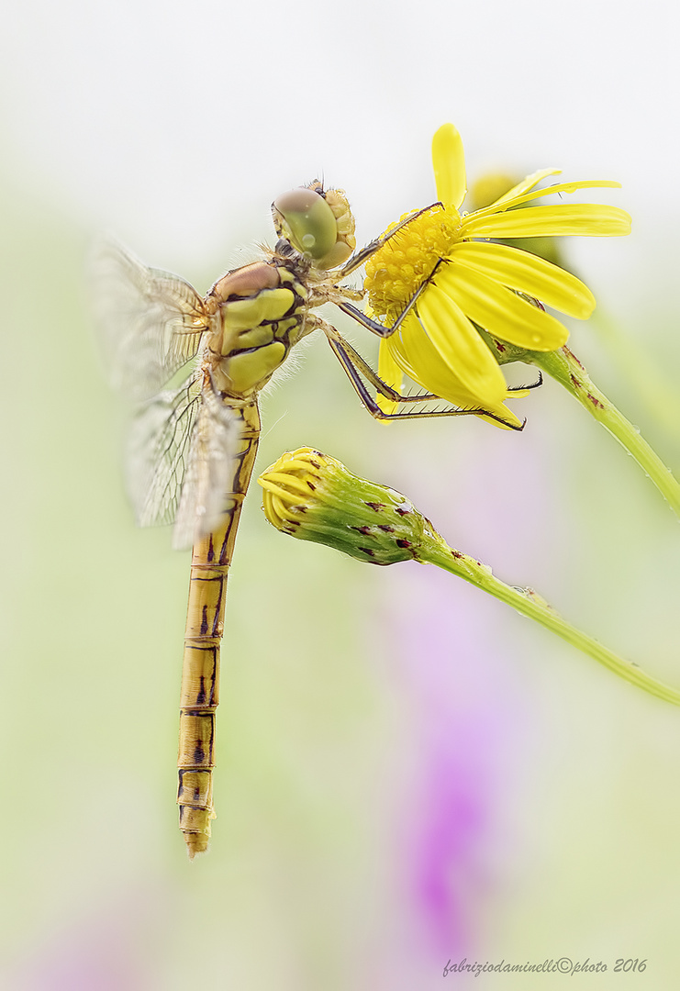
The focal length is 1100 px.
Q: distance from the yellow flower seen at (477, 282) to point (374, 274)?
A: around 0.7 centimetres
Q: How far away does the dragonfly sit from the point where this was shot?
A: around 7.2 centimetres
Q: i need the depth for the yellow flower seen at (477, 282)
A: around 6.1 centimetres
